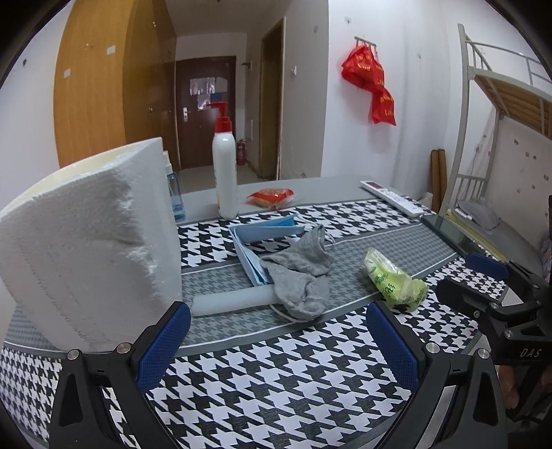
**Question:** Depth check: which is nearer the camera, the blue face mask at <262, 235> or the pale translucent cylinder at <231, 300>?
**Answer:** the pale translucent cylinder

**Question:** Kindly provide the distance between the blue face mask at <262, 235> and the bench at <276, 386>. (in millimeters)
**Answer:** 185 millimeters

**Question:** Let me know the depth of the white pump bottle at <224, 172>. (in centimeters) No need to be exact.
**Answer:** 31 centimeters

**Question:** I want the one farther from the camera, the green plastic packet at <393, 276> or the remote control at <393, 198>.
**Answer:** the remote control

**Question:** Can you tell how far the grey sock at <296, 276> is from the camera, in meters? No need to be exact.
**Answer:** 0.21 meters

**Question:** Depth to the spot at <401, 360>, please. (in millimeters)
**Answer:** 66 millimeters

